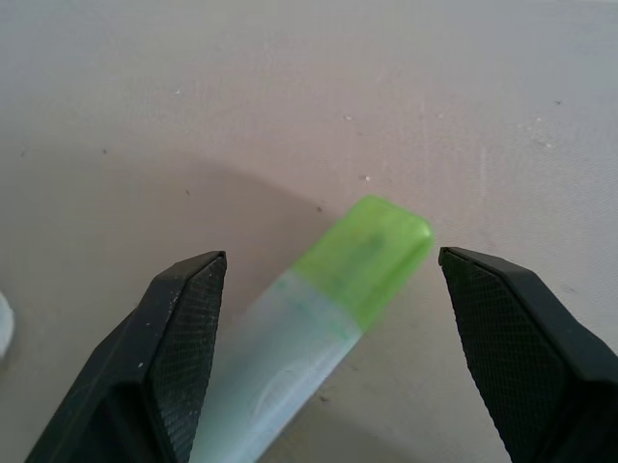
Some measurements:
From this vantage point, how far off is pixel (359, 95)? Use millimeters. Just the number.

154

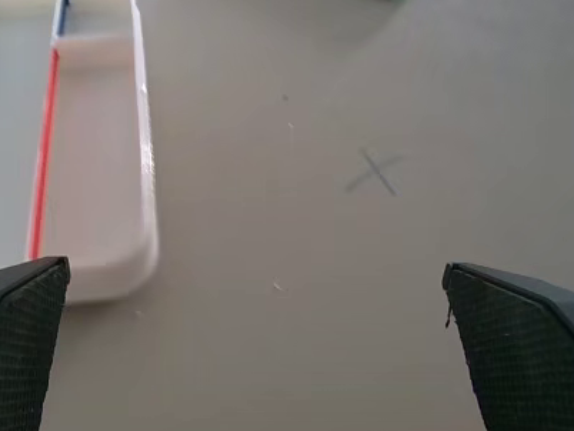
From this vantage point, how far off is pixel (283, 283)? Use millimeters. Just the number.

200

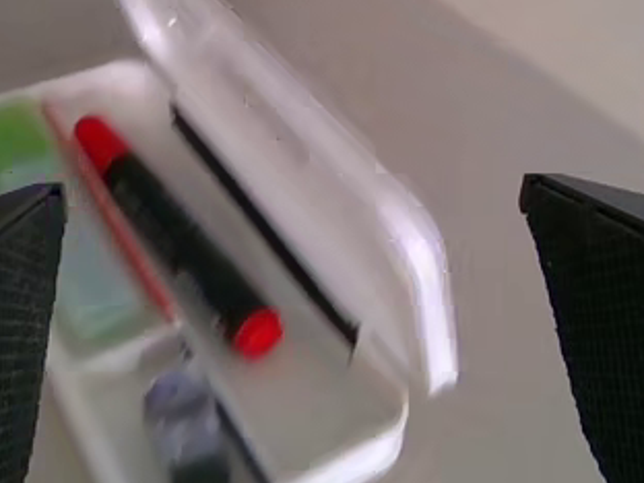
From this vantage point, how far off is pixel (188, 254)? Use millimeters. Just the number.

269

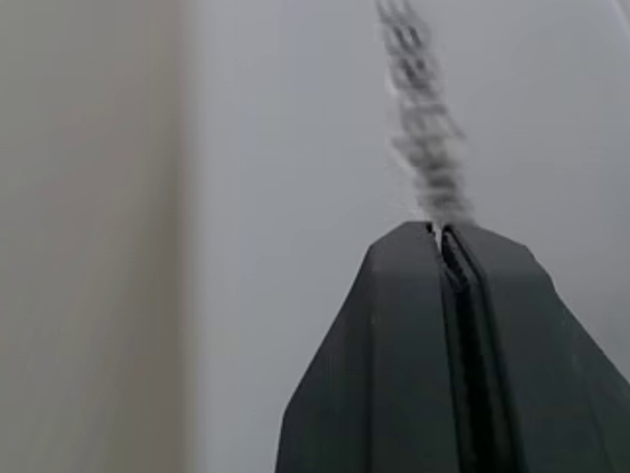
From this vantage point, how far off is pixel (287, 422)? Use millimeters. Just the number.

68

